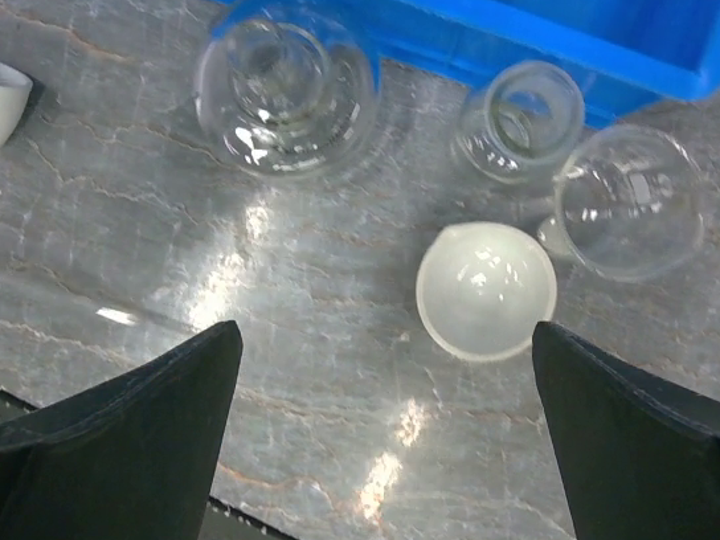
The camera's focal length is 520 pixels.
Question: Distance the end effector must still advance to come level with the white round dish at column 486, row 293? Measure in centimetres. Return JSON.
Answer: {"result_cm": 6.9}

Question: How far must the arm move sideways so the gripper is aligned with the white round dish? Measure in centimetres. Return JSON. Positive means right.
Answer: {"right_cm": 4.8}

